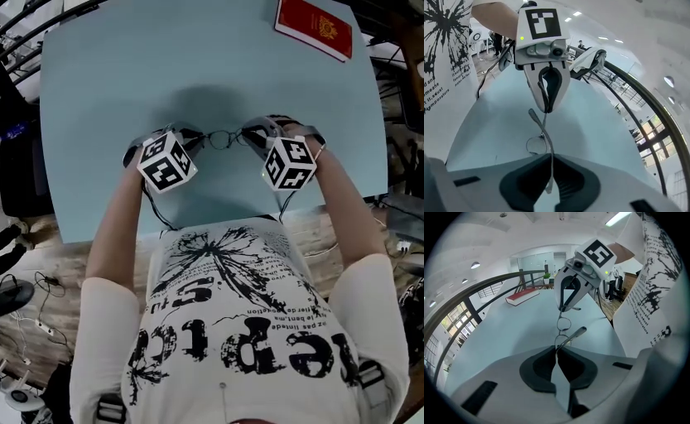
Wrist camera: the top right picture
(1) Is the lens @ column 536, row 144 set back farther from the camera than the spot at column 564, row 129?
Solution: no
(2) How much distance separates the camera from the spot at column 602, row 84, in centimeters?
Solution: 427.9
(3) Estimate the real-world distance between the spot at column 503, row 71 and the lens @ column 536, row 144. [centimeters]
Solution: 44.9
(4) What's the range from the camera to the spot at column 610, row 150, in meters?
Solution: 0.265
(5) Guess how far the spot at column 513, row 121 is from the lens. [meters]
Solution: 0.224
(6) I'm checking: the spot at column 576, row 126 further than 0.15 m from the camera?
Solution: yes
